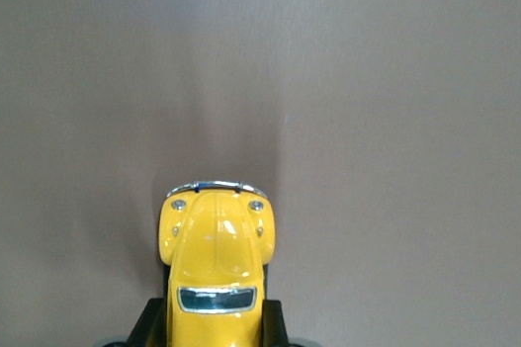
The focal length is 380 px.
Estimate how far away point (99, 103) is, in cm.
15.9
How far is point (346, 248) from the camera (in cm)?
17.9
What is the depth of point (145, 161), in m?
0.16
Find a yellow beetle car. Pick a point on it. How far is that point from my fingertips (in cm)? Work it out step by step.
Where the fingertips would meet: at (216, 321), depth ≈ 16.4 cm
Yellow beetle car: at (216, 229), depth ≈ 14.4 cm
Forward = object depth - fingertip depth = 14.4 - 16.4 = -2.0 cm
Right of the fingertips ≈ 0.1 cm
Down from the fingertips ≈ -4.2 cm
Total distance = sqrt(forward^2 + right^2 + down^2) = sqrt((-2.0)^2 + 0.1^2 + (-4.2)^2) = 4.7 cm
